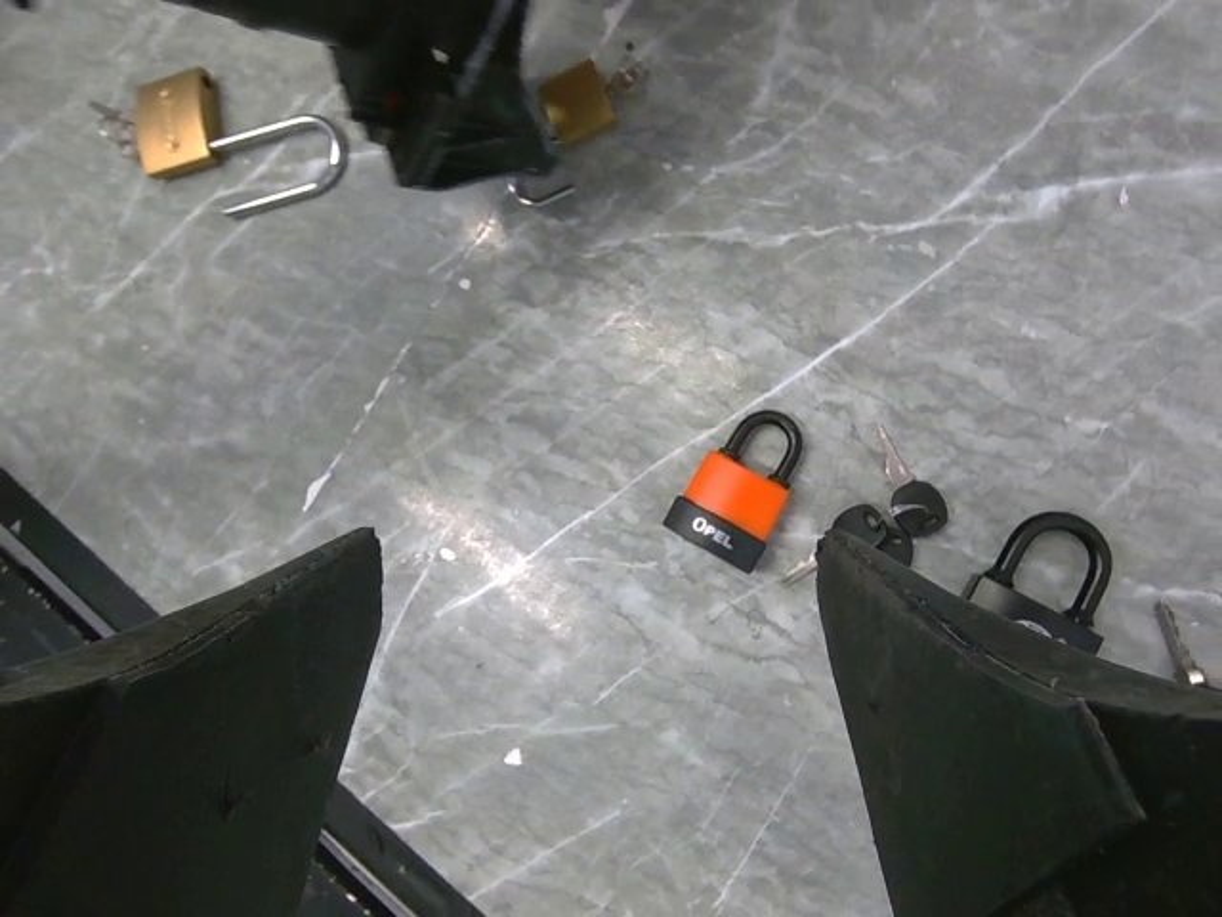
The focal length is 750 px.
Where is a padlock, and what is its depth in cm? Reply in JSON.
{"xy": [732, 505], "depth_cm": 33.5}
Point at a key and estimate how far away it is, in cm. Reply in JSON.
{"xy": [919, 505], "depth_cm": 33.2}
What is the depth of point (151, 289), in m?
0.447
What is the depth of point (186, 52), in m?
0.455
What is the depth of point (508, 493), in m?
0.384
